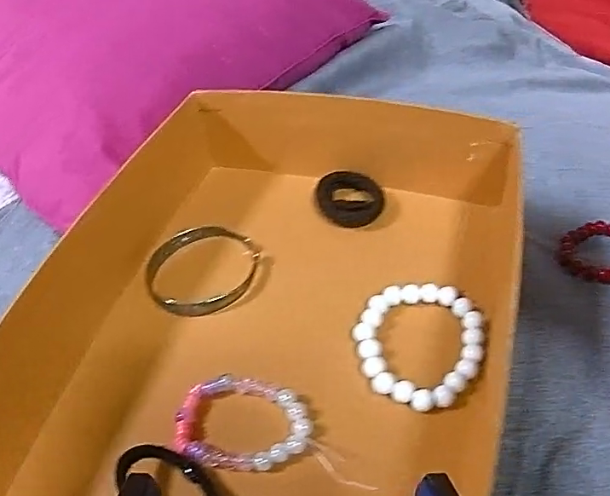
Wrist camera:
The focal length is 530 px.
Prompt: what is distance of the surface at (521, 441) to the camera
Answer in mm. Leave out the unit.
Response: 198

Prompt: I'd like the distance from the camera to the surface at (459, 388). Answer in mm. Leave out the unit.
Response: 213

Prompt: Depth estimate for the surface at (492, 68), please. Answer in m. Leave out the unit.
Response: 0.539

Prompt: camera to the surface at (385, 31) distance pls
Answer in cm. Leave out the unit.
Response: 53.3

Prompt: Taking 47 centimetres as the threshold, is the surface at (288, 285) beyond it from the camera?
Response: No

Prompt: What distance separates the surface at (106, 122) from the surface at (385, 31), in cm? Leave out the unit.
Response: 34.5

